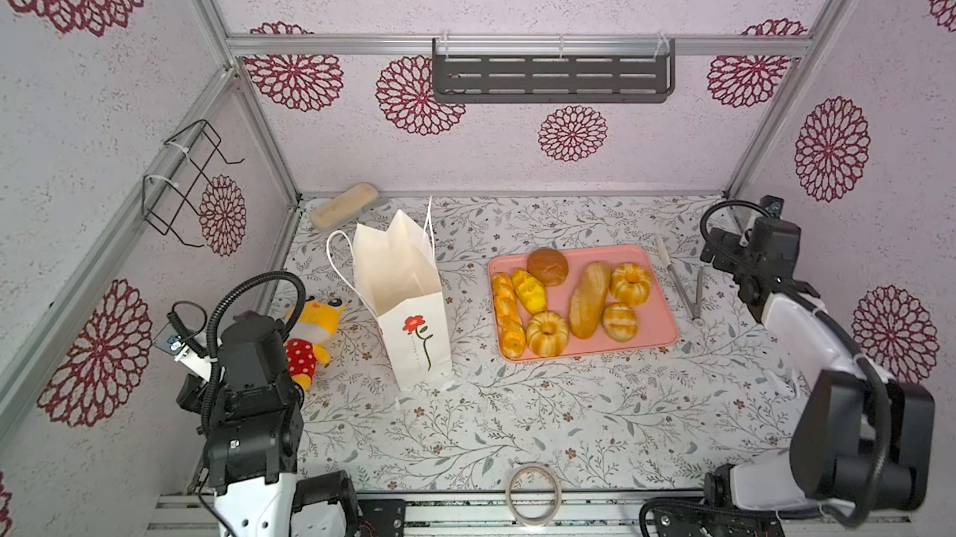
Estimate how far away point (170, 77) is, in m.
0.81
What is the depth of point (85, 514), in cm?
64.4
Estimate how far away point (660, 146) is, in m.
1.18
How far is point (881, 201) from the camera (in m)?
0.82
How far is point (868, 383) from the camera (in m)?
0.47
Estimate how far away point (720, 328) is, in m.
0.99
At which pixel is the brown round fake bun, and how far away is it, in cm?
(546, 263), 104.5 cm
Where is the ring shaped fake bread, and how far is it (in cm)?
(630, 283), 101.6 cm
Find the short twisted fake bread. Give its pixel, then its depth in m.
(531, 291), 1.006 m
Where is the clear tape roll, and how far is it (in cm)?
(557, 482), 77.8 cm
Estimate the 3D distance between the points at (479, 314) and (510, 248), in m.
0.20
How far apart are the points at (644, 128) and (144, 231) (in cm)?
103.4
